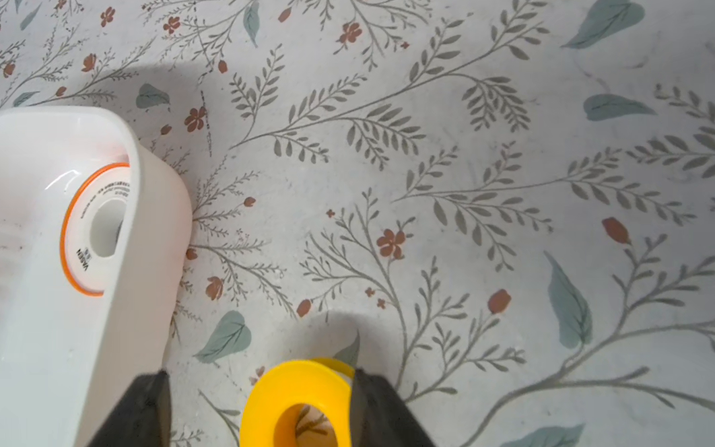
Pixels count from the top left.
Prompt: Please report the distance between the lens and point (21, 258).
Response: 280mm

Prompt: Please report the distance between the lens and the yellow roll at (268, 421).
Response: 200mm

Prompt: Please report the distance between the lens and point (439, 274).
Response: 220mm

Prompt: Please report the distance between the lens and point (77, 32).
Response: 328mm

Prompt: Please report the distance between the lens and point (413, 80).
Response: 241mm

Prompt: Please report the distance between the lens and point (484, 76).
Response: 232mm

